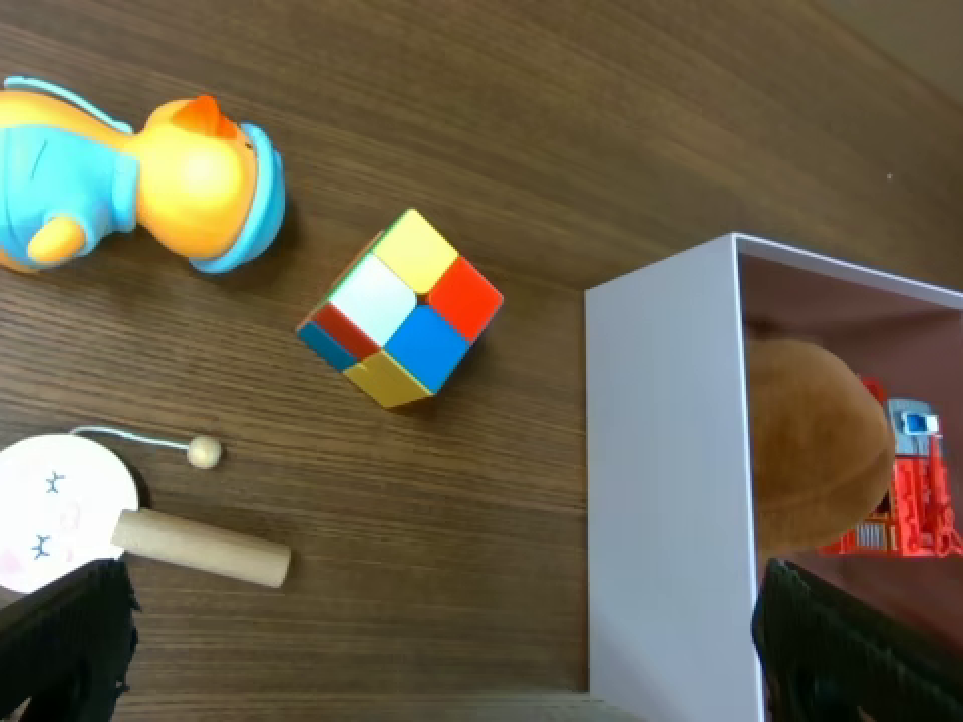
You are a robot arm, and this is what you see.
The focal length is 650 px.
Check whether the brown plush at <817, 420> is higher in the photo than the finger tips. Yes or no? Yes
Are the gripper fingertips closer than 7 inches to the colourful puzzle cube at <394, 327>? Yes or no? Yes
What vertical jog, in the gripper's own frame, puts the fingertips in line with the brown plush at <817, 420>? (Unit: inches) 2.8 inches down
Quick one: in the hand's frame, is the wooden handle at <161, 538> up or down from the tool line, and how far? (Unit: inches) 3.0 inches down
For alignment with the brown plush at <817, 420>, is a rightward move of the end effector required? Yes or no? Yes
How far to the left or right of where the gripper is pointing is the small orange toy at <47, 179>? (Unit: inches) 4.5 inches to the left
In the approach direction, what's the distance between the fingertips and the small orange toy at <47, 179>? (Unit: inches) 4.7 inches
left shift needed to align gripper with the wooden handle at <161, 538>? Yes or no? Yes
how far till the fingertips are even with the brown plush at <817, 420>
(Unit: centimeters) 16.5 centimeters
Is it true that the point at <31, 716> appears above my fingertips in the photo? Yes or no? No
